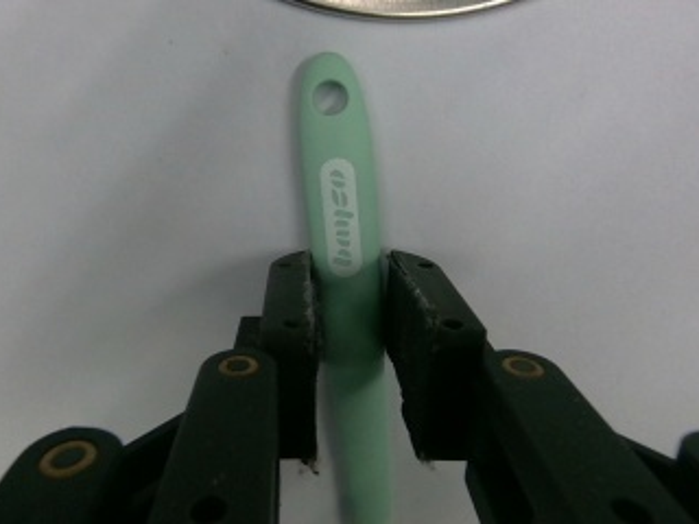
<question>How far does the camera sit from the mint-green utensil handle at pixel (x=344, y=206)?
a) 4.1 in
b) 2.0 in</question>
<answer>a</answer>
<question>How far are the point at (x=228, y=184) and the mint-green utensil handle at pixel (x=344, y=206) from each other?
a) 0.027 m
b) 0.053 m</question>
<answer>a</answer>
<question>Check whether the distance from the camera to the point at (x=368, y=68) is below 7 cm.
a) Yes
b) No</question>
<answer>b</answer>
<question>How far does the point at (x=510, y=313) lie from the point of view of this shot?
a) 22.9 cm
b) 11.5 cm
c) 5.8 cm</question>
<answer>b</answer>
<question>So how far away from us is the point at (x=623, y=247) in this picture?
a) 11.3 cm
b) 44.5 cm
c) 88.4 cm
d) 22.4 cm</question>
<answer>a</answer>
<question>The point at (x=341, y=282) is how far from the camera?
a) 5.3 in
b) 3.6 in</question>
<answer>b</answer>
